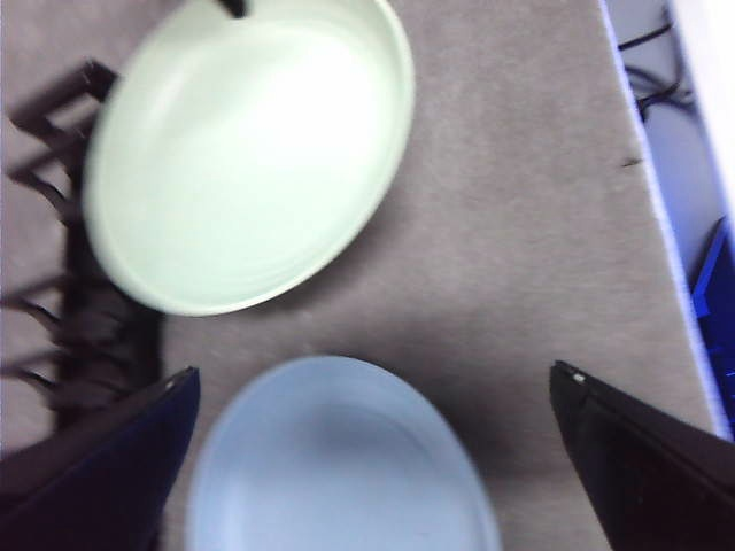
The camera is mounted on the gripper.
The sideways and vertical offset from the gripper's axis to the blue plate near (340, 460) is 2 centimetres left and 15 centimetres down.
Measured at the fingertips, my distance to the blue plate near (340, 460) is 21 centimetres.
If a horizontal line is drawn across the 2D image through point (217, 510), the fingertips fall above it.
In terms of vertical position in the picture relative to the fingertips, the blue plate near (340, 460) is further down.
